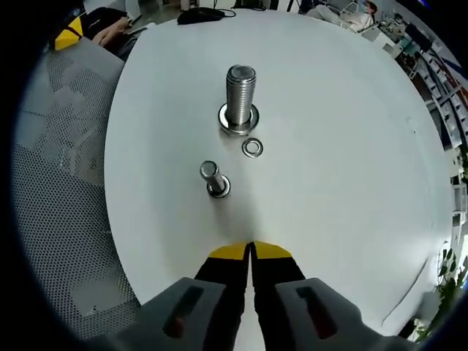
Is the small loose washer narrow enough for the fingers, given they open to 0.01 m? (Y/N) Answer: N.
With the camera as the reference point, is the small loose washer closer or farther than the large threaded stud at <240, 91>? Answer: Farther.
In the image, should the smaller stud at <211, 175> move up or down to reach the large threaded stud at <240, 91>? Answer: Up.
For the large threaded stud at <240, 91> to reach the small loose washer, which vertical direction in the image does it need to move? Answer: Down.
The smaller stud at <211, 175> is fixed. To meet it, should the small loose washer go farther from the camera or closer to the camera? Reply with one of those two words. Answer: Closer.
